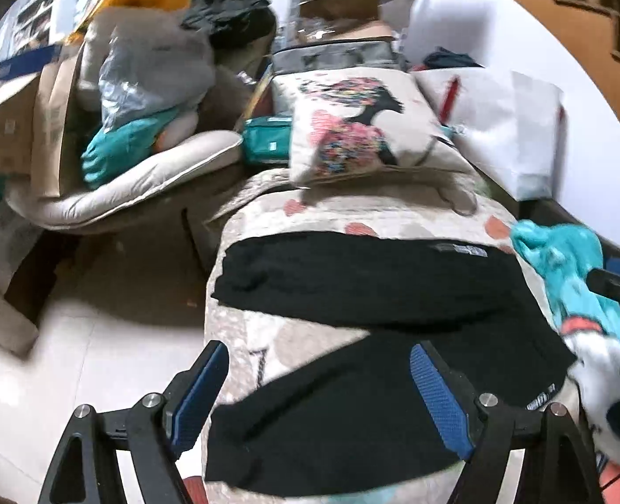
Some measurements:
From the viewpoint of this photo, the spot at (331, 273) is 376mm away.
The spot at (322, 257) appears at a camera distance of 397mm.
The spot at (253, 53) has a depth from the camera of 767mm.
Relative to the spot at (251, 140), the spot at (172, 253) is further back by 359mm.
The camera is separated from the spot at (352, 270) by 381mm.
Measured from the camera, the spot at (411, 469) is 193mm away.
